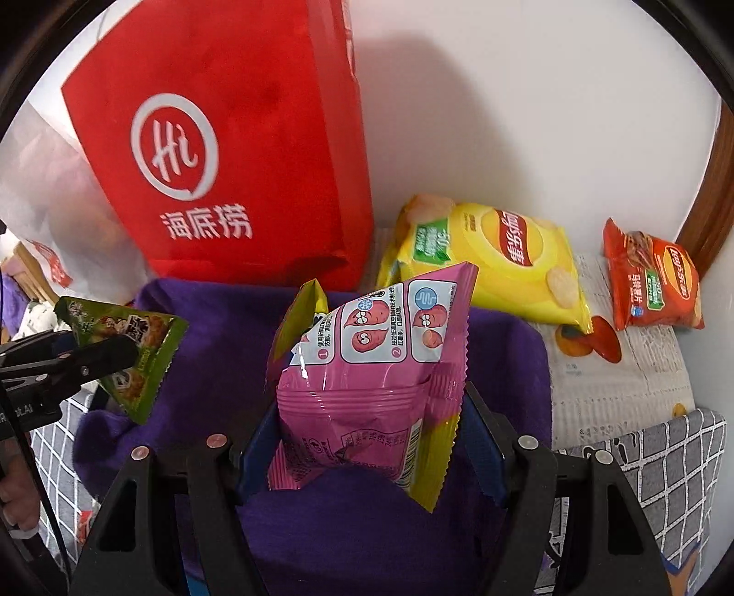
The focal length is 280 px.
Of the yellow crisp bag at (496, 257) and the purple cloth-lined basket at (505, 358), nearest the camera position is the purple cloth-lined basket.
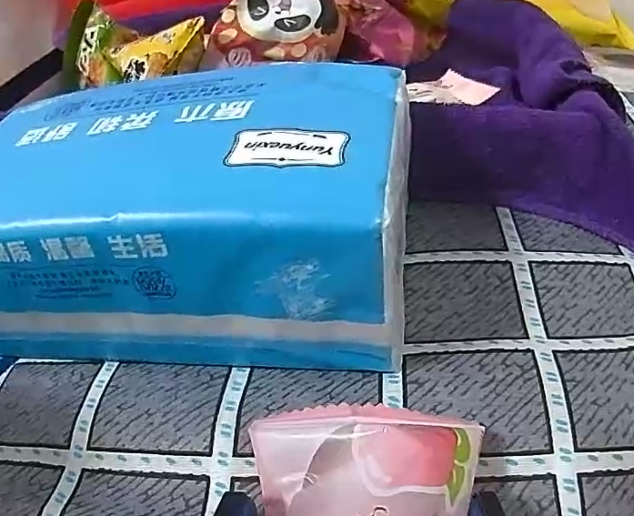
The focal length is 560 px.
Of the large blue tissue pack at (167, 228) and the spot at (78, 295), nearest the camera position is the large blue tissue pack at (167, 228).
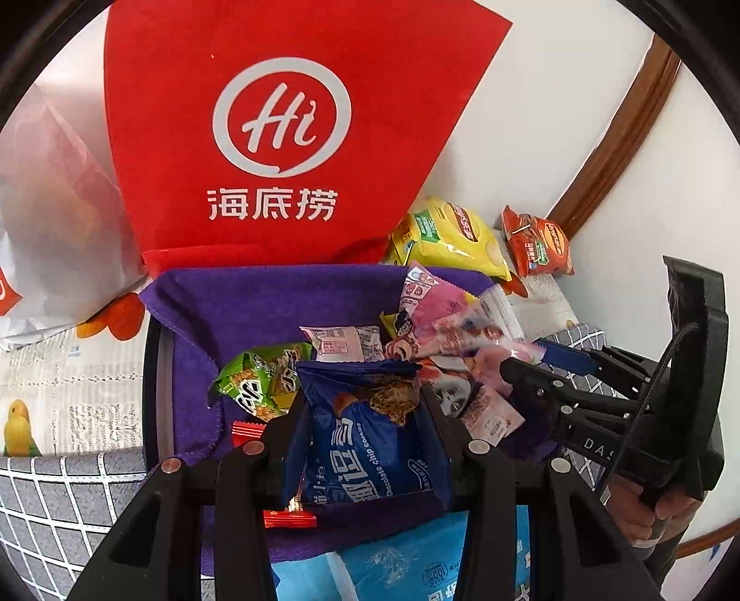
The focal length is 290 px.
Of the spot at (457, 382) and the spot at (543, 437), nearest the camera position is the spot at (457, 382).
